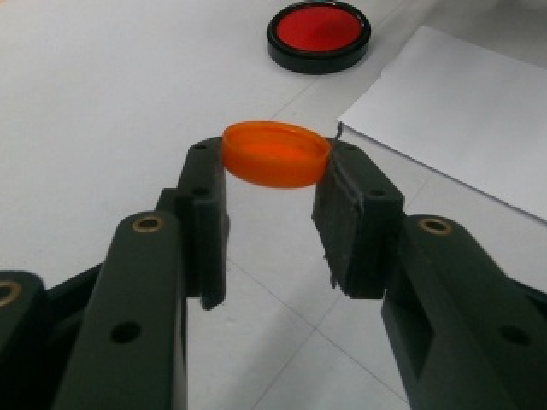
Compared with the spot at (489, 236), is the spot at (134, 347) closer to the camera?
Yes
What is the depth value of the spot at (542, 205)?
18.2 cm
Pick the nearer of the spot at (486, 178) and the spot at (45, 315).
The spot at (45, 315)
Guess how far the spot at (19, 93) is from the lens.
24.4 cm
Please report the distance between the lens and the spot at (447, 122).
21.4 cm
Find the distance between the spot at (489, 236) and the spot at (542, 205).
3.2 cm
Roughly how far is the spot at (486, 178) from the spot at (134, 347) in the actual scene?
19.2 cm
